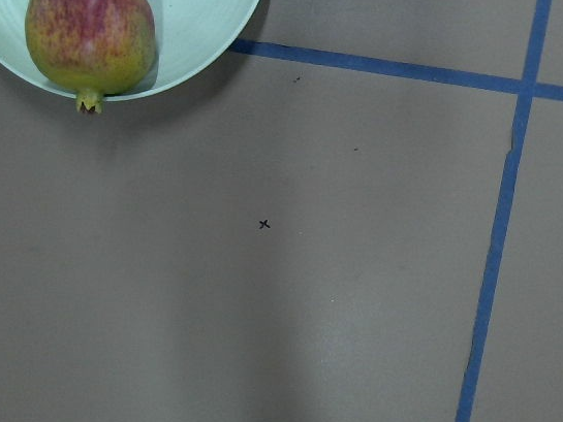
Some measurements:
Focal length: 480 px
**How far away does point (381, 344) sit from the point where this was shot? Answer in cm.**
34.9 centimetres

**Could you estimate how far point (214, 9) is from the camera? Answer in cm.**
32.7 centimetres

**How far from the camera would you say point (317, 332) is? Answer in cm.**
35.1 centimetres

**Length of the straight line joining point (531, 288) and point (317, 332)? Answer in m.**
0.156 metres

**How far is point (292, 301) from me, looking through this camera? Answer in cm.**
35.1 centimetres

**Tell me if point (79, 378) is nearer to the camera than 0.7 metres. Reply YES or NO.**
YES

